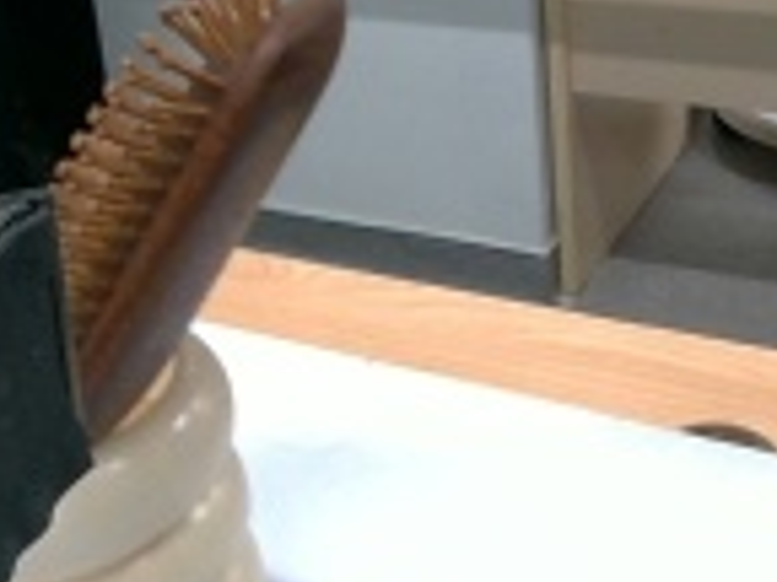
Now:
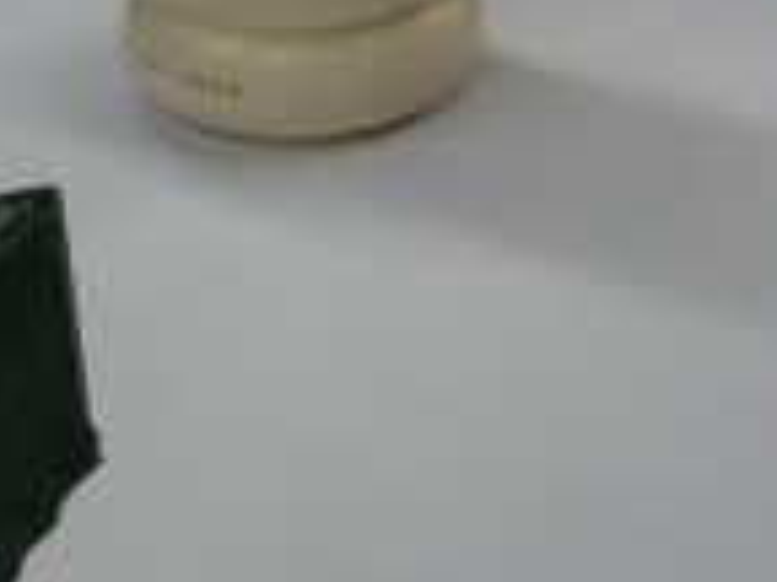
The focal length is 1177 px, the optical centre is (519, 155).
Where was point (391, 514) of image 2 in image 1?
out of view
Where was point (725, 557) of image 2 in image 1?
out of view
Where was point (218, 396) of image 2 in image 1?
out of view
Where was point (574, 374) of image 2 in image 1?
out of view
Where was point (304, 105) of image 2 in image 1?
out of view
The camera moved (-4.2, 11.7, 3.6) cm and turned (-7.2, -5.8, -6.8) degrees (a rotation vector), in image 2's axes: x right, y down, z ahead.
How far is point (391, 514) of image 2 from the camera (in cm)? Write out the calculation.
Same point in image 1: out of view, so can't triangulate
Estimated depth ≈ 20.5 cm
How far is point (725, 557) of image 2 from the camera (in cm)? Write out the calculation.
Same point in image 1: out of view, so can't triangulate
Estimated depth ≈ 19.6 cm
